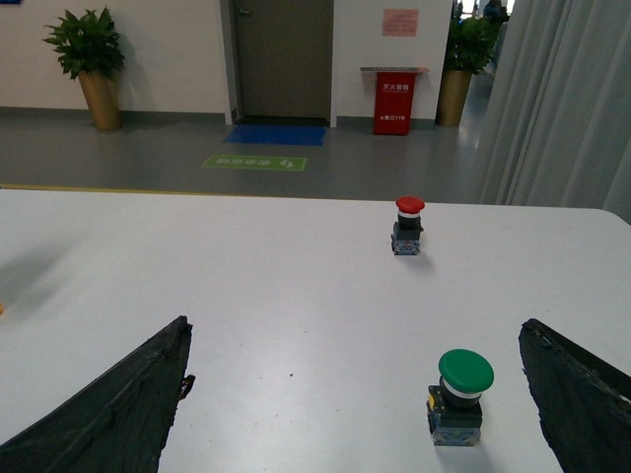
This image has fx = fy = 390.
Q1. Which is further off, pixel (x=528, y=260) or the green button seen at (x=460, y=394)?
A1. Pixel (x=528, y=260).

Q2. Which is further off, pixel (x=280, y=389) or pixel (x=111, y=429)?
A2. Pixel (x=280, y=389).

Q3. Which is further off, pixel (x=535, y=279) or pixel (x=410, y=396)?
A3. Pixel (x=535, y=279).

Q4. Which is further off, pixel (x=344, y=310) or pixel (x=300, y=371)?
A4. Pixel (x=344, y=310).

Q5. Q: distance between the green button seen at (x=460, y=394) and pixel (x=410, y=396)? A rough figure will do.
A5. 0.08 m.

